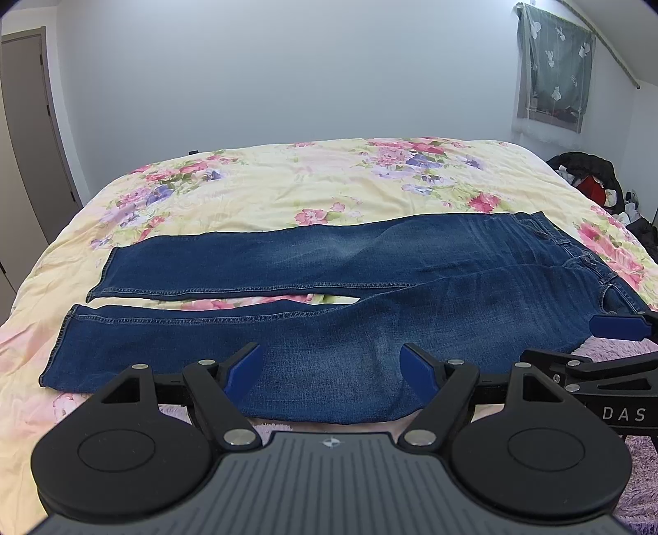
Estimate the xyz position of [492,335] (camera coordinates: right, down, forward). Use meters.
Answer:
(0.219, 0.081, 0.369)

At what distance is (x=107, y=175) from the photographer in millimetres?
2130

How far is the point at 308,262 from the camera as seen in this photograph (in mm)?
508

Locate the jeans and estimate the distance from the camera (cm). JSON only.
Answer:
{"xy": [384, 329], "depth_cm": 37.2}

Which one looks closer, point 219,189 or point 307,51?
point 219,189

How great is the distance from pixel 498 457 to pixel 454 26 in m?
2.41

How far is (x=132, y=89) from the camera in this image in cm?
168.9

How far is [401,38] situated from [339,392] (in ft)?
7.12

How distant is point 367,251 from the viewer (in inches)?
20.59

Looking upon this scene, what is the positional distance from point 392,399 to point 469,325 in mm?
161

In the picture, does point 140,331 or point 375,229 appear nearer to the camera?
point 140,331

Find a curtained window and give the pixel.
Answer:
(553, 70)

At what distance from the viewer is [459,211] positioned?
633 millimetres

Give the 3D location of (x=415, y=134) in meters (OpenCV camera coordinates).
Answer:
(0.617, -1.024, 1.997)

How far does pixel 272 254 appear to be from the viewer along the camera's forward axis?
535mm

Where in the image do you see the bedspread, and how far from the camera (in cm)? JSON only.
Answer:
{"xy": [288, 185], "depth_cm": 74.6}

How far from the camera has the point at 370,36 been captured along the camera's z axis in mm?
1563

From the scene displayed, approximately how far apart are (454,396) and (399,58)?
7.289 feet

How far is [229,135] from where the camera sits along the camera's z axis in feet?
6.57

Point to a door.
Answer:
(24,136)

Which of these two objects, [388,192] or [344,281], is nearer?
[344,281]
